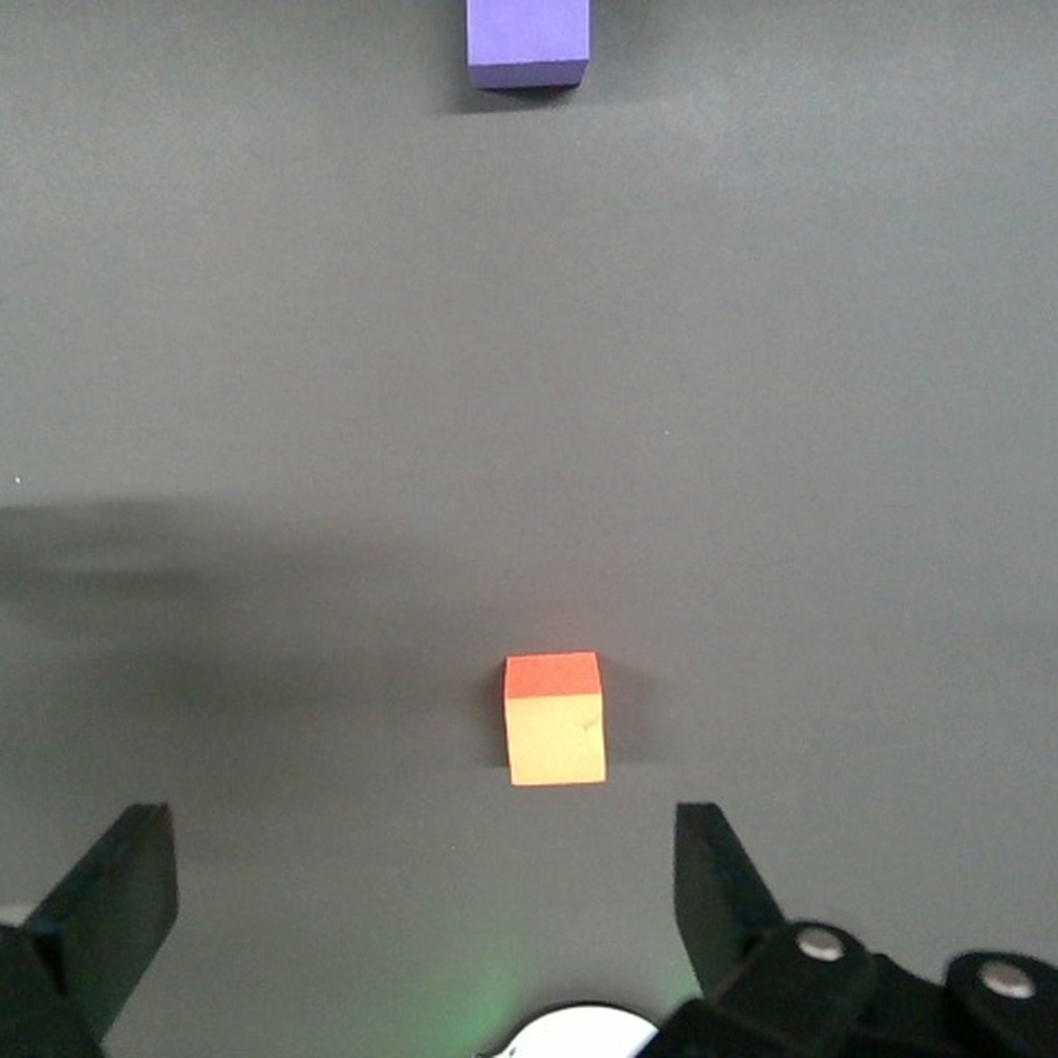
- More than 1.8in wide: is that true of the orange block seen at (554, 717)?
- Yes.
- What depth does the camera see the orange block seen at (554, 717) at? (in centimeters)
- 53.6cm.
